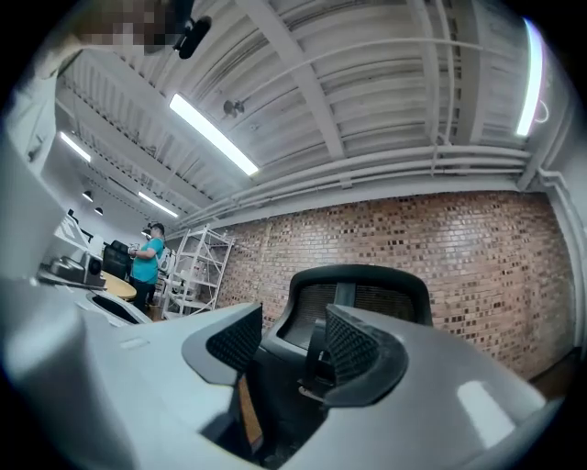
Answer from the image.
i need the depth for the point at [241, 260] About 225cm.
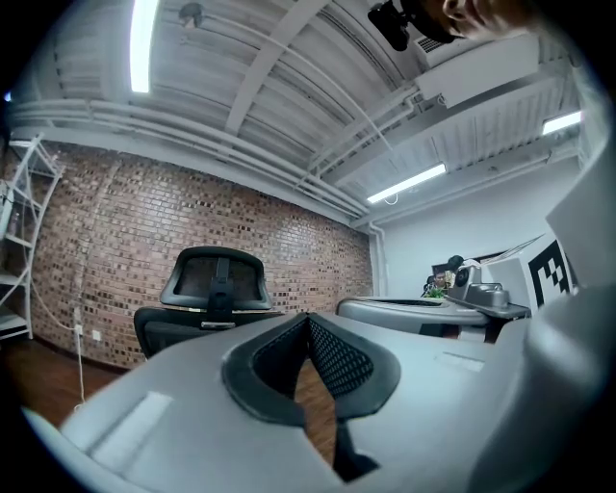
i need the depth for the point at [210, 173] About 150cm.
